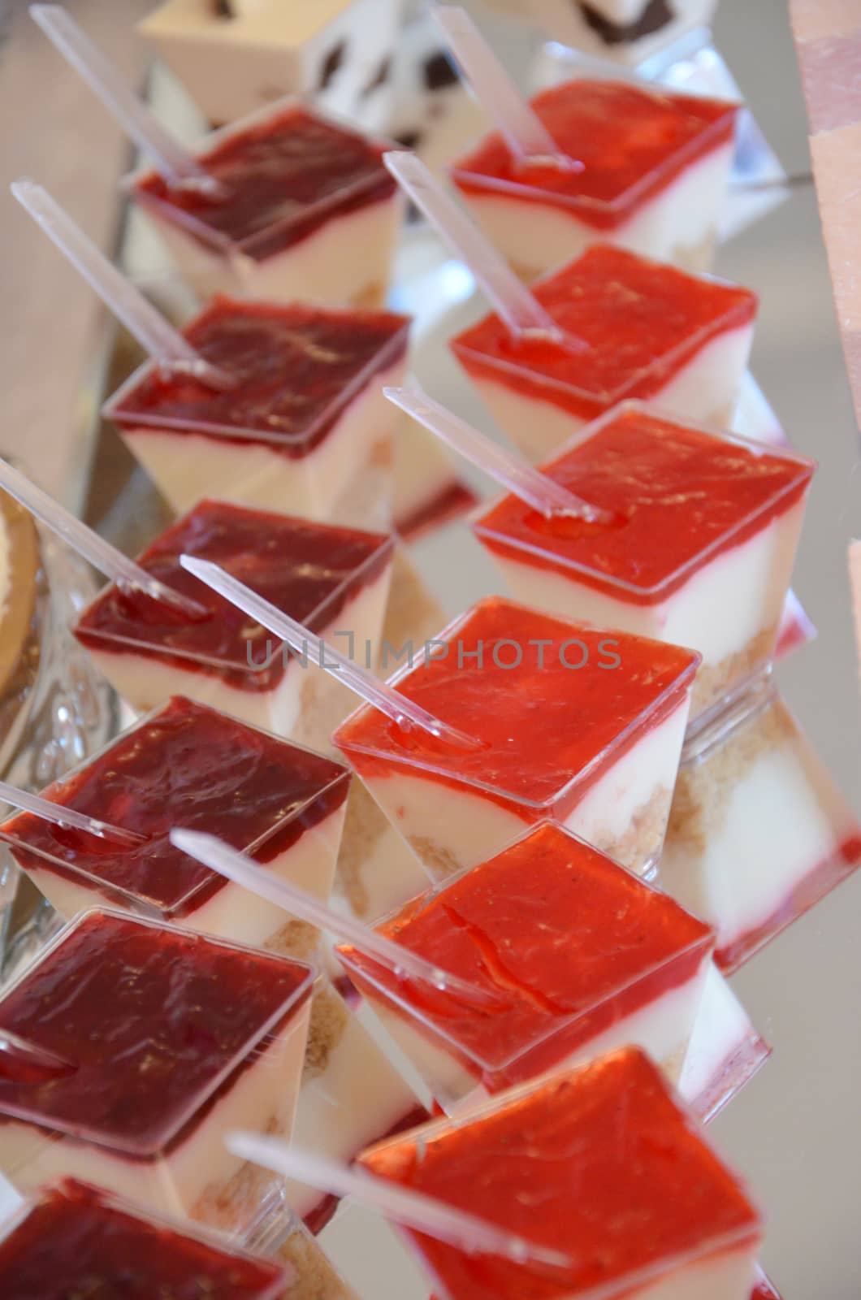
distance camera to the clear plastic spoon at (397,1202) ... 414 millimeters
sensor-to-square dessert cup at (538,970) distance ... 466 millimeters
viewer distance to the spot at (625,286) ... 660 millimeters
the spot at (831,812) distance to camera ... 573 millimeters
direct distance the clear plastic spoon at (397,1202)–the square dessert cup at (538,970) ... 68 millimeters
